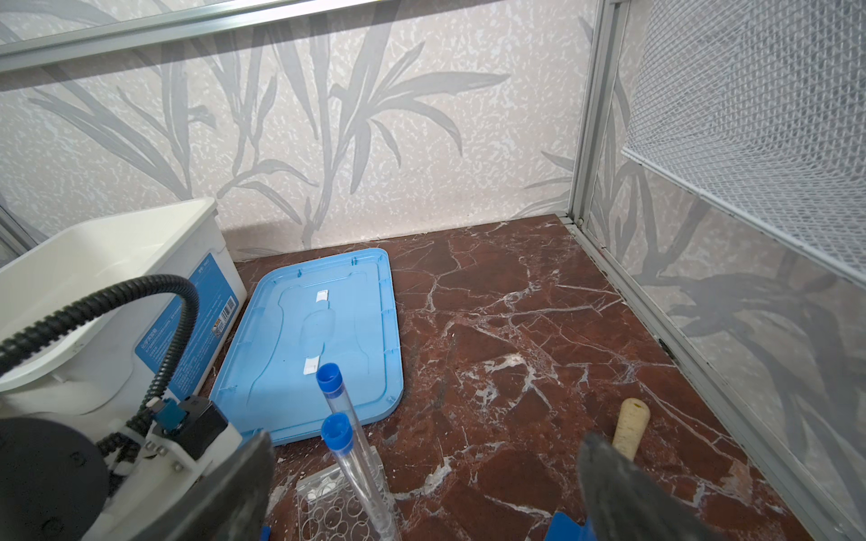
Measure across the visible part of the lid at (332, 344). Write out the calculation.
Real span ≈ 25.0 cm
Edge pixels: (221, 369), (397, 330)
Span in the image = √((397 - 221)² + (369 - 330)²) = 180 px
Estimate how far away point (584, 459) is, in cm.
9.1
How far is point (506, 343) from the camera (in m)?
0.405
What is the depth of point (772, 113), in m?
0.209
